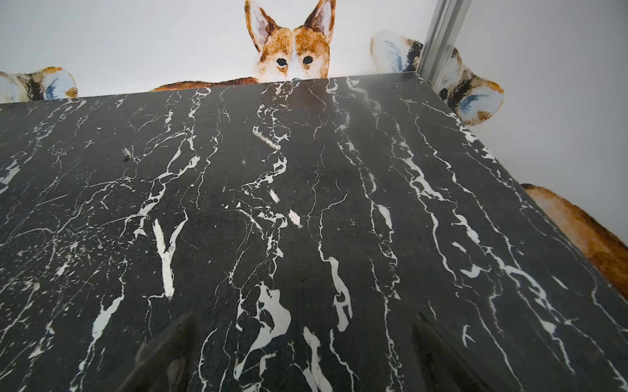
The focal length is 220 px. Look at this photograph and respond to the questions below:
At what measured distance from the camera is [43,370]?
0.14 metres

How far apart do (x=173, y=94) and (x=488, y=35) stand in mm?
484

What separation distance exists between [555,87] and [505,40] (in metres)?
0.09

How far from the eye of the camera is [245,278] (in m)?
0.18

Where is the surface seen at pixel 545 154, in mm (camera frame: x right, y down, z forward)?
(277, -47, 252)

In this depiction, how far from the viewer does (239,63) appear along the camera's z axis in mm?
395

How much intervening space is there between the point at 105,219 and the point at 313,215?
20.4cm

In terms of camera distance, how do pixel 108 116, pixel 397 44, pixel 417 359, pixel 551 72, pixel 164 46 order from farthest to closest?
pixel 397 44 → pixel 164 46 → pixel 108 116 → pixel 551 72 → pixel 417 359

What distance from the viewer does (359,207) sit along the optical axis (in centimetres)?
21.5

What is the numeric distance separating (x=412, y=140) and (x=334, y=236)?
166 millimetres

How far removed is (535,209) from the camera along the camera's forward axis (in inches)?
8.15

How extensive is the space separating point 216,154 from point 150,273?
141 mm

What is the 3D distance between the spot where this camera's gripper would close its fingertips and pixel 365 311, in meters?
0.08

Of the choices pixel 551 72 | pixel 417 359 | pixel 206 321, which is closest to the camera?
pixel 417 359

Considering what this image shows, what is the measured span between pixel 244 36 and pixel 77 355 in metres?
0.42

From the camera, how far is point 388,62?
1.356 feet

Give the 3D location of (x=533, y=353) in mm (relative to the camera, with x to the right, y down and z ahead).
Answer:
(147, 93, 141)

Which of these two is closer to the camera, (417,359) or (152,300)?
(417,359)

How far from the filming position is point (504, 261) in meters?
0.18

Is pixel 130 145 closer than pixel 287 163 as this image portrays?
No

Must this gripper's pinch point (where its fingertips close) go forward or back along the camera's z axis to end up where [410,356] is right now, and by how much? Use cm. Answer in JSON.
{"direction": "back", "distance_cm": 2.4}

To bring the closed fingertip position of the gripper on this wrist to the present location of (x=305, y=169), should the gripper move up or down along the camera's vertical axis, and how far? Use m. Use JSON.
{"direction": "up", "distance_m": 0.081}

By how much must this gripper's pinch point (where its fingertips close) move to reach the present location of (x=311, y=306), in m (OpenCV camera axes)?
(0.005, 0.024, 0.067)

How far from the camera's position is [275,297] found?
0.549 ft

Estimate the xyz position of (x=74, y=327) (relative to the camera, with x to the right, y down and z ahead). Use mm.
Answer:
(-166, 87, 159)

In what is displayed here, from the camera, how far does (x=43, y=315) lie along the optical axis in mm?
164

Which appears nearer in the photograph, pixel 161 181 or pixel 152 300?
pixel 152 300
